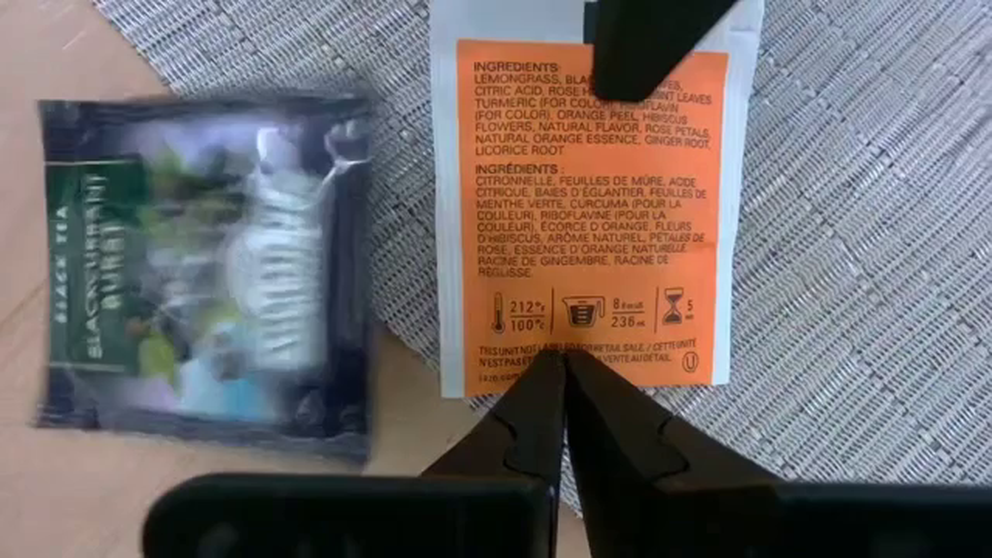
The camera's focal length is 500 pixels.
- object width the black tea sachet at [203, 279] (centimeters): 6
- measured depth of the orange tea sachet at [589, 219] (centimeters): 10
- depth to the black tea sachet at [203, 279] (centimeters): 10
